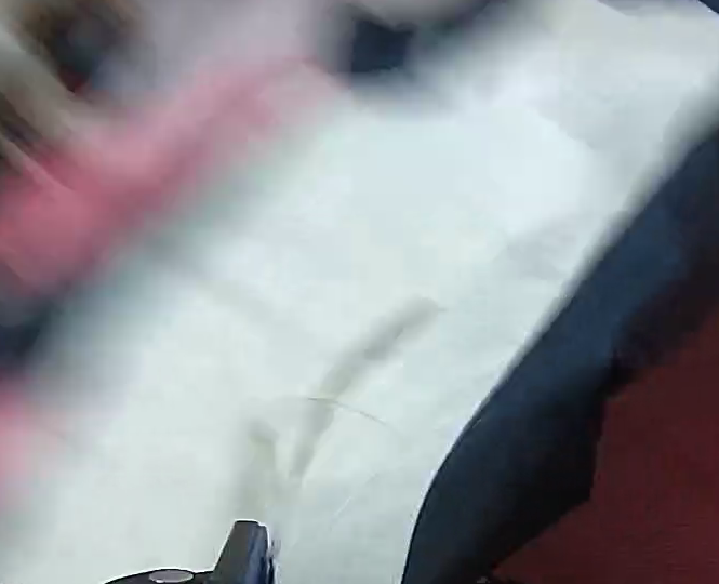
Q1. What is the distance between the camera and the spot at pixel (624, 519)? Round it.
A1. Looks like 20 centimeters.

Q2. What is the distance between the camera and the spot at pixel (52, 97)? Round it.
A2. Looks like 208 centimeters.

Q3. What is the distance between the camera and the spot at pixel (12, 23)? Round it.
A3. Looks like 233 centimeters.

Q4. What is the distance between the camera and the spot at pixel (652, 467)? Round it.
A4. Looks like 20 centimeters.

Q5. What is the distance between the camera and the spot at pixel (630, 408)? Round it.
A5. Looks like 22 centimeters.

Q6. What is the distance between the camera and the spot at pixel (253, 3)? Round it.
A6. Looks like 104 centimeters.

